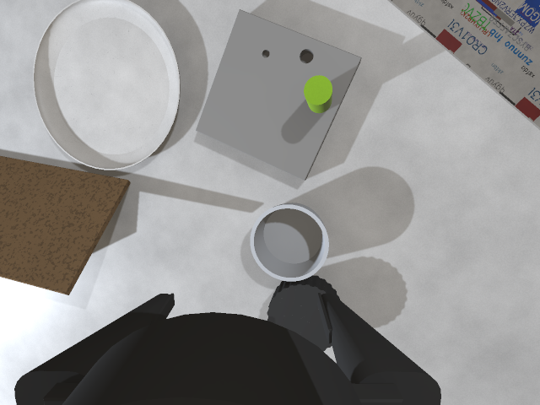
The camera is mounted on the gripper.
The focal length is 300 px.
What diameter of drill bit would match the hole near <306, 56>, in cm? 1
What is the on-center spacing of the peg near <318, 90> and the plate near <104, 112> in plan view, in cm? 18
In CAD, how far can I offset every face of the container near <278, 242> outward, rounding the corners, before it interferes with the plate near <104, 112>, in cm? 10
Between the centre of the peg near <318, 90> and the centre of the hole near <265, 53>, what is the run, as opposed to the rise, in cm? 5
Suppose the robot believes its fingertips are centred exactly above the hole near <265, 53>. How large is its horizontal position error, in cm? 14
